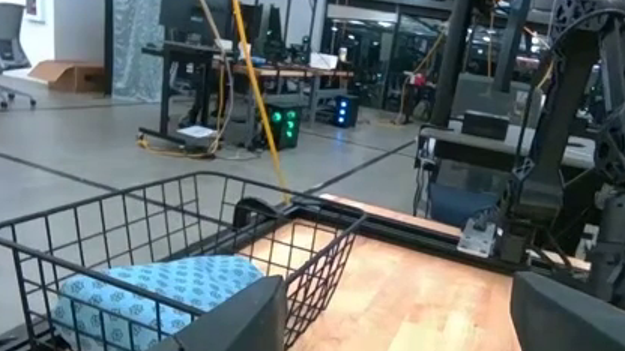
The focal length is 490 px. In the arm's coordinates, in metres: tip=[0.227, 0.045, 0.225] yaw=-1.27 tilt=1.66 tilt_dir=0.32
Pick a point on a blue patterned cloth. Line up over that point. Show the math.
Blue patterned cloth: pixel (196, 281)
Where the gripper would land: below the picture
Offset right in the picture ≈ -0.129 m
Offset up in the picture ≈ 0.300 m
Picture right, in the arm's axes = (cos(yaw), sin(yaw)) = (cos(-1.27), sin(-1.27)) = (0.296, -0.955)
Picture up, in the arm's axes = (-sin(yaw), cos(yaw)) = (0.955, 0.296)
Move = offset right × picture right + offset up × picture up = -0.129 × (0.296, -0.955) + 0.300 × (0.955, 0.296) = (0.248, 0.212) m
New position = tip + move = (0.227, 0.045) + (0.248, 0.212) = (0.475, 0.257) m
Distance to move = √(0.248² + 0.212²) = 0.326 m
Already lined up (within 0.02 m)? 0.326 ≥ 0.02, so no
